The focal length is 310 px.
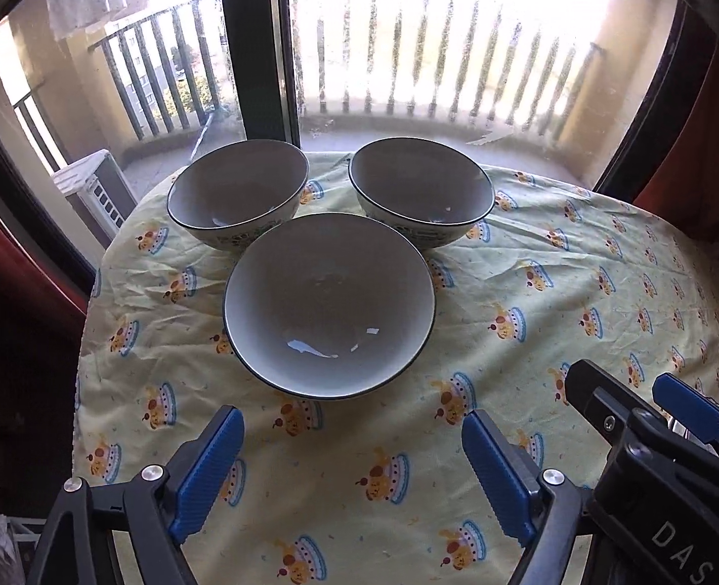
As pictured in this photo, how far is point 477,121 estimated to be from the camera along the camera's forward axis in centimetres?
51.6

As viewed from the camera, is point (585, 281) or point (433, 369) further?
point (585, 281)

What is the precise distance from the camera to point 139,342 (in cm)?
22.4

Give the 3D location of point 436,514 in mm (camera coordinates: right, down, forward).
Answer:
(55, 152, 172)

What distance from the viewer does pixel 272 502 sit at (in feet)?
0.556

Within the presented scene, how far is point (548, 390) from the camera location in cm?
22.3

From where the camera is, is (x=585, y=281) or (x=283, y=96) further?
(x=283, y=96)

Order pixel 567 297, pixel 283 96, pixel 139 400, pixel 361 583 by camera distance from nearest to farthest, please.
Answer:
pixel 361 583 < pixel 139 400 < pixel 567 297 < pixel 283 96

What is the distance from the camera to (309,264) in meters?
0.219

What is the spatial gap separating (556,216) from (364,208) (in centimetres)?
27.7

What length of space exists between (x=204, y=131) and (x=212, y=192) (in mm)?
1927

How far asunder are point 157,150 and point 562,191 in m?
2.296

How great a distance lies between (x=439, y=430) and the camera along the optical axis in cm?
20.3

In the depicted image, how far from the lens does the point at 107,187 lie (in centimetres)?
98.2

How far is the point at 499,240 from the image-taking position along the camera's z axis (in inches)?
12.17

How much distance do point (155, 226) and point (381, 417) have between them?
30.6 cm

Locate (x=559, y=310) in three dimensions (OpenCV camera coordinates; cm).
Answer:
(19.9, 1.3, 26.5)

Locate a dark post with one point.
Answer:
(257,52)
